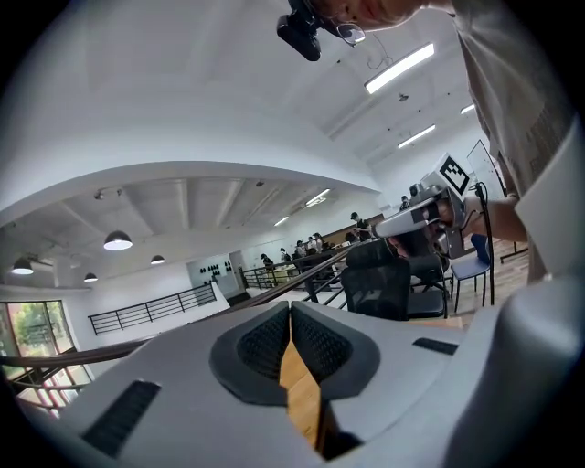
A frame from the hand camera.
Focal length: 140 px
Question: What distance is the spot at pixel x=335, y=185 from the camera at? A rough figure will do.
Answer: 240 cm.

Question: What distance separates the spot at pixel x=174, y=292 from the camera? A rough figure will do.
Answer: Looks like 410 cm.

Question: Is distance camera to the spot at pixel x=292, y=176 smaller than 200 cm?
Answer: Yes

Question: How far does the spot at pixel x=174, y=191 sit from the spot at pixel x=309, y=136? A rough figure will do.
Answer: Approximately 356 cm.

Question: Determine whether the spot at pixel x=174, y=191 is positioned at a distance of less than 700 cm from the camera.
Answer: Yes

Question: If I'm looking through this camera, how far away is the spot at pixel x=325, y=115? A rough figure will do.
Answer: Roughly 225 cm.

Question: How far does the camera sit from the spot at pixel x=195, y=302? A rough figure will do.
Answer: Approximately 448 cm.

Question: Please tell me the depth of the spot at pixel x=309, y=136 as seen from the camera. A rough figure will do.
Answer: The spot at pixel x=309, y=136 sits about 214 cm away.

